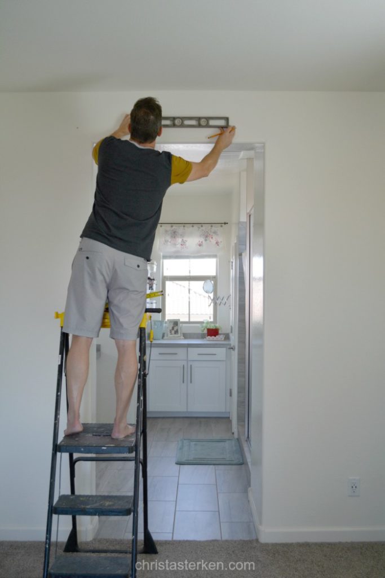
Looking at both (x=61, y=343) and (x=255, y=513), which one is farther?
(x=255, y=513)

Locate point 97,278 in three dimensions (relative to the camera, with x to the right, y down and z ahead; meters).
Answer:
(-0.42, -0.05, 2.18)

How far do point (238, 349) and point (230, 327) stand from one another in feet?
4.07

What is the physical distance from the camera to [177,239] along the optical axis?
6.61 metres

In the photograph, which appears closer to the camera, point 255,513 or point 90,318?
point 90,318

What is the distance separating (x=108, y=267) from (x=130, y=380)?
545mm

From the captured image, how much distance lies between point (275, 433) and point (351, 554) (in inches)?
30.7

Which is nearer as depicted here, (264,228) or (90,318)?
(90,318)

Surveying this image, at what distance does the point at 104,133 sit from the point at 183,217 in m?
3.72

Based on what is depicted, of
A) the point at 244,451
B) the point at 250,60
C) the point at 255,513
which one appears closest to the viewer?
the point at 250,60

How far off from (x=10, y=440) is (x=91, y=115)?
2.04m

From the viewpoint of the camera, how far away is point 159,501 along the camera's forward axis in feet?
11.8

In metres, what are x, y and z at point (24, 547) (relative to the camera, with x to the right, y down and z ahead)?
(-0.99, 1.52, 2.89)

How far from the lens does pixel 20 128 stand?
3.02 metres

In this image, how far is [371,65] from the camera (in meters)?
2.63

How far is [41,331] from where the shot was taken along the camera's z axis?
302cm

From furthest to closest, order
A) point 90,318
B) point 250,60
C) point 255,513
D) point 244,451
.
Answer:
1. point 244,451
2. point 255,513
3. point 250,60
4. point 90,318

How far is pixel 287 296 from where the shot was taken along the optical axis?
3.02 m

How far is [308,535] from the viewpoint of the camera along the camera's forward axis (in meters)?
2.97

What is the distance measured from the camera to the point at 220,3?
2076 millimetres

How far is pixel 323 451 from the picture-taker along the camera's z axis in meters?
3.00

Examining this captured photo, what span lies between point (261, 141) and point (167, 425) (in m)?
3.74

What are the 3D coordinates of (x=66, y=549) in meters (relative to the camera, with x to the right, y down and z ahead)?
(-0.71, 1.47, 2.79)
